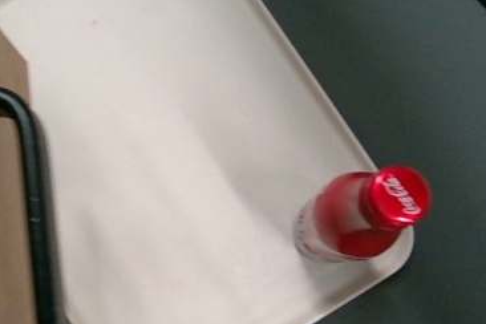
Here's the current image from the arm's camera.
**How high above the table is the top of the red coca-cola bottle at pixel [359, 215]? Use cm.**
It reaches 18.9 cm.

